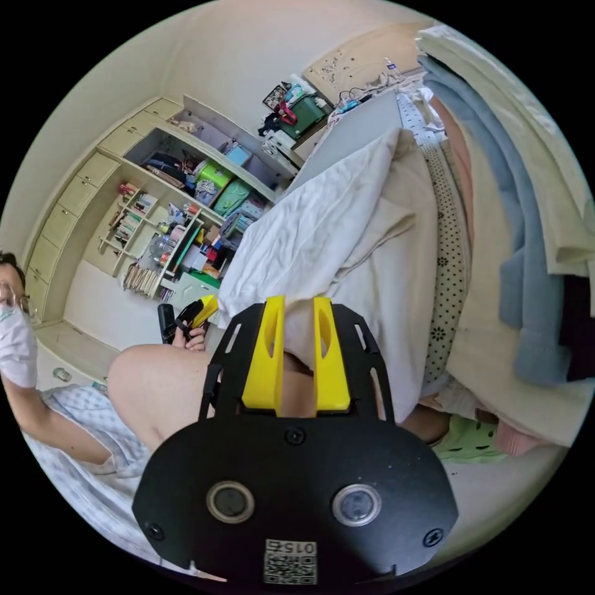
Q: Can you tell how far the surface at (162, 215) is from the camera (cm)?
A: 232.4 centimetres
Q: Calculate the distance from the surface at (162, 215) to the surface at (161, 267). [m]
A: 1.028 metres
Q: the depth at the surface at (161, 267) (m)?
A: 2.222 metres
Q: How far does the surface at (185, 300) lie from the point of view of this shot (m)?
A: 2.205 metres
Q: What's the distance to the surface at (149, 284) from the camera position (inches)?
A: 73.7 inches
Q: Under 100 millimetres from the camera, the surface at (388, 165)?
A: Nope
